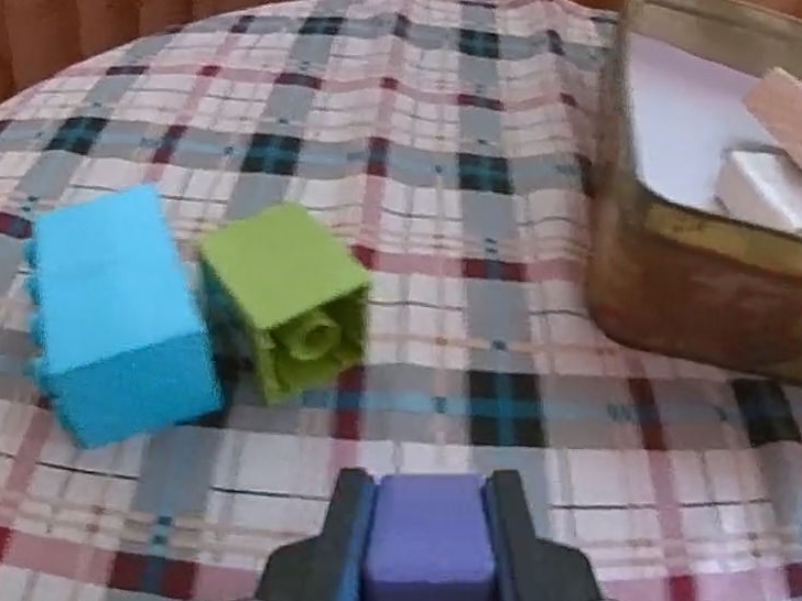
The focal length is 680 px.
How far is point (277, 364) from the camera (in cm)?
16.9
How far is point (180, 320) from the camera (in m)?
0.148
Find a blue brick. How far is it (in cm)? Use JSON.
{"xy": [126, 360], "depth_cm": 14.1}
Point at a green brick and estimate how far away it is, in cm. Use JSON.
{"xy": [284, 281], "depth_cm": 15.9}
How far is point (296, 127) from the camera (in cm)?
25.6
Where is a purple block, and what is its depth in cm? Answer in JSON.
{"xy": [432, 569], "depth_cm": 8.8}
